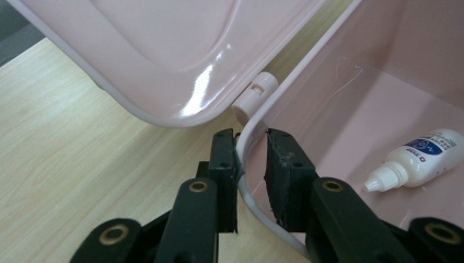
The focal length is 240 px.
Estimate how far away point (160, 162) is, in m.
0.22
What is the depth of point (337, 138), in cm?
21.7
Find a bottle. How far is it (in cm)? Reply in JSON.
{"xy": [429, 156], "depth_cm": 17.8}
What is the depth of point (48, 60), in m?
0.28
